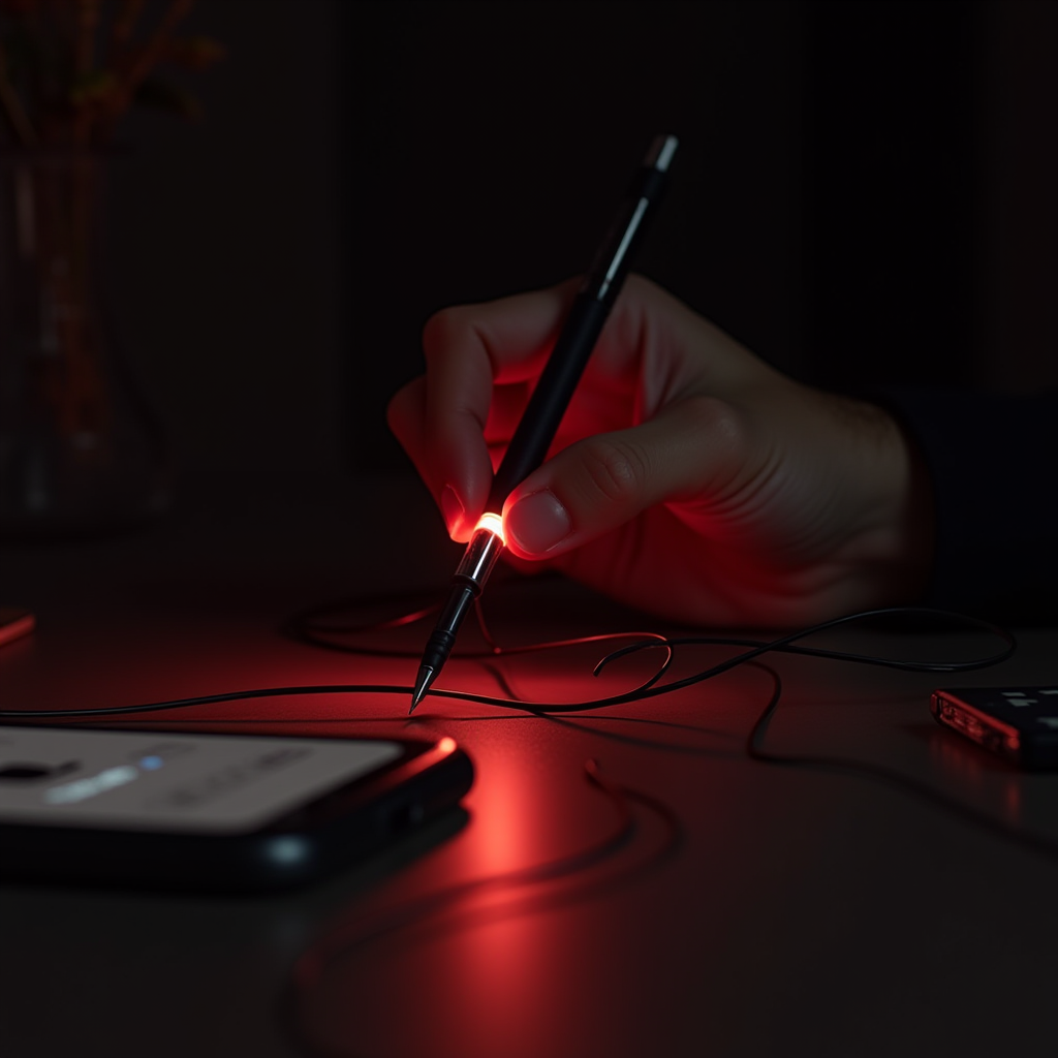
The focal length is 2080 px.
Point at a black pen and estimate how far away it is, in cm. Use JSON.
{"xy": [548, 402], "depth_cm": 48.3}
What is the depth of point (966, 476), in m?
0.512
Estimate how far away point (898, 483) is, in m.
0.524
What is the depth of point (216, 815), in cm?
32.6
